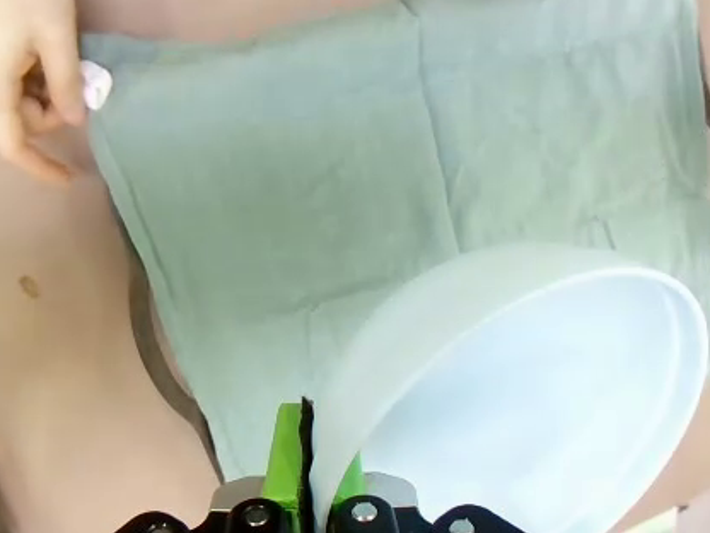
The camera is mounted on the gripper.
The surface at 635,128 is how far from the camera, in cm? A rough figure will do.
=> 39
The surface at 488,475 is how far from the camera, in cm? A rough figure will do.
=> 18
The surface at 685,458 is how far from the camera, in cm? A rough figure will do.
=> 48
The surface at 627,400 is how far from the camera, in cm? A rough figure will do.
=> 17
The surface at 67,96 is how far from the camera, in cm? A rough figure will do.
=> 30
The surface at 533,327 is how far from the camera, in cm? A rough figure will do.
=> 16
